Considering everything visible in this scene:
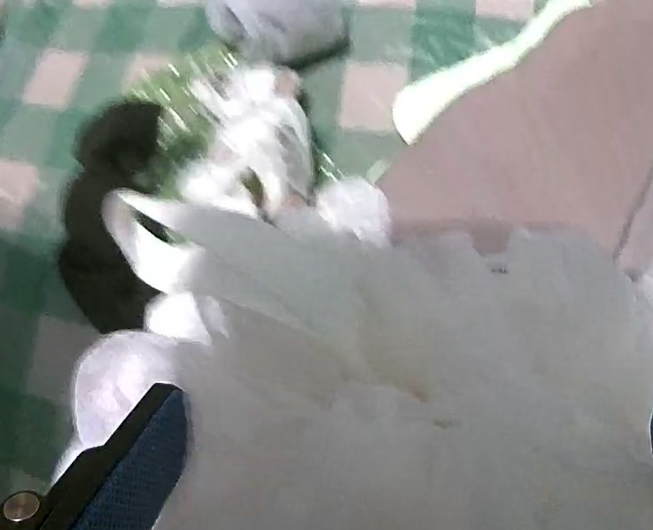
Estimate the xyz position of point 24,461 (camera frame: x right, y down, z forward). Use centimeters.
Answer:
(-13.2, 8.3, 19.8)

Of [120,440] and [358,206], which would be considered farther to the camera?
[358,206]

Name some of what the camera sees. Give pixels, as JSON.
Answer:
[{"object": "white mesh bath pouf", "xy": [413, 463]}]

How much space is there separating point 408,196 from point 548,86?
0.068 m

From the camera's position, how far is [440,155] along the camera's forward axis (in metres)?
0.197

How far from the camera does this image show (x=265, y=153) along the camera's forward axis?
18.6 centimetres

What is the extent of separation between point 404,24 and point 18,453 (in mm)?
265

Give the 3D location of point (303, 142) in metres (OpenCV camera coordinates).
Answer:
(-0.009, -0.045, 0.198)

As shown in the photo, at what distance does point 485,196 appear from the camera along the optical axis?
189mm

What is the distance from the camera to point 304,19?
213 millimetres

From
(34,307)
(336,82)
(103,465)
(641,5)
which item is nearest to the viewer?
(103,465)

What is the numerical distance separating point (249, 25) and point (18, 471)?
8.26 inches

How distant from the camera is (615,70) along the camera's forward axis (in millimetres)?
180

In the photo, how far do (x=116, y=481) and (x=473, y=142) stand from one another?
164 mm

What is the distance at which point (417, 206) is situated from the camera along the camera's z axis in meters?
0.197

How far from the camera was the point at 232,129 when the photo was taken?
0.188 metres

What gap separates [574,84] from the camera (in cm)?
18.3

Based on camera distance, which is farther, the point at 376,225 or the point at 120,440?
the point at 376,225
